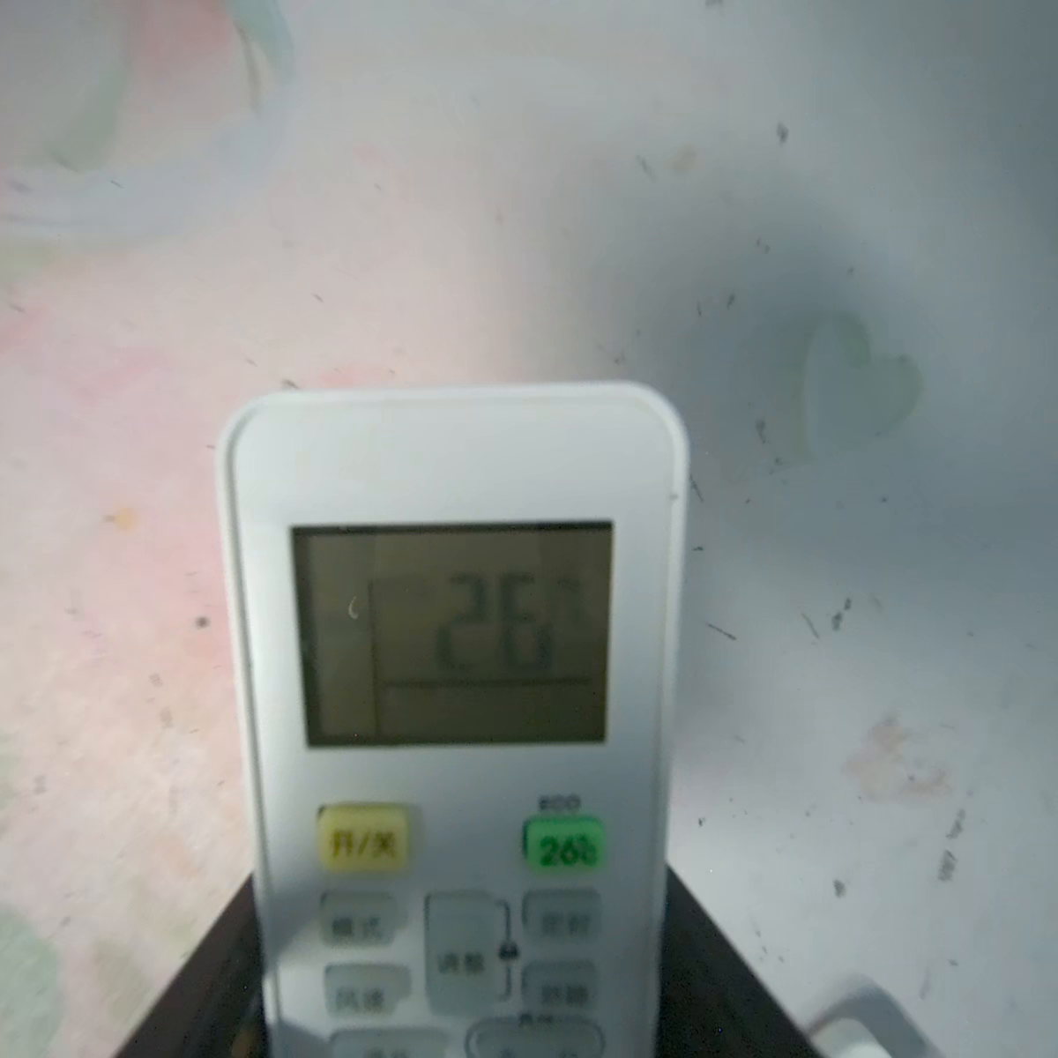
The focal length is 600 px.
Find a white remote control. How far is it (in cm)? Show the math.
Position in the image: (451, 631)
Edges: (242, 729), (670, 719)
Span in pixels = sqrt((670 - 242)^2 + (729 - 719)^2) = 428 px
True span: about 5.2 cm
Distance = focal length * true span / span in pixels = 600 * 5.2 / 428 = 7.3 cm
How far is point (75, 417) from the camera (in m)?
0.16
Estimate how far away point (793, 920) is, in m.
0.18
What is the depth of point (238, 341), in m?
0.15
